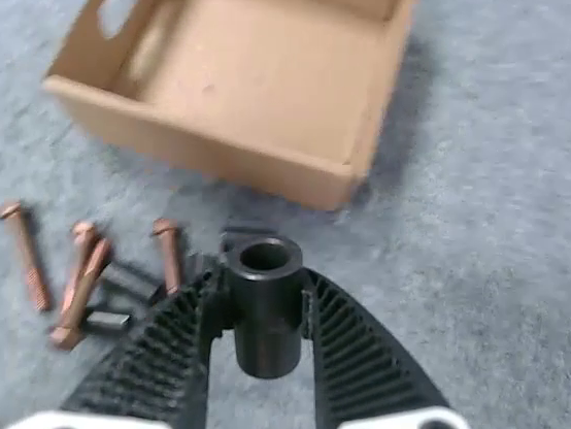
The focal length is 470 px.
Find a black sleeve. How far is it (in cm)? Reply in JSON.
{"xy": [265, 305], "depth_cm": 12.4}
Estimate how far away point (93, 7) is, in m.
0.294
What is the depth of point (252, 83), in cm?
35.2
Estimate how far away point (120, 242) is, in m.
0.311
